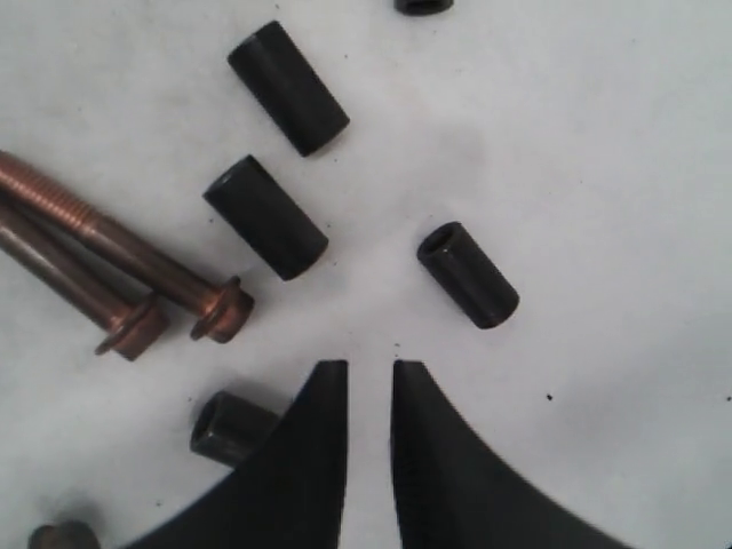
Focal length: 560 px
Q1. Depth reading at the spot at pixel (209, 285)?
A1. 15 centimeters

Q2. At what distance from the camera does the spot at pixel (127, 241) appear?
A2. 14 centimeters

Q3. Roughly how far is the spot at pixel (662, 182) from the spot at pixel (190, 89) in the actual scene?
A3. 18 centimeters

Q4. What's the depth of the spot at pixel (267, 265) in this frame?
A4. 17 centimeters

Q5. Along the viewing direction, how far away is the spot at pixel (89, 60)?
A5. 14 centimeters

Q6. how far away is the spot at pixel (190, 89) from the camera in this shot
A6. 15 centimeters

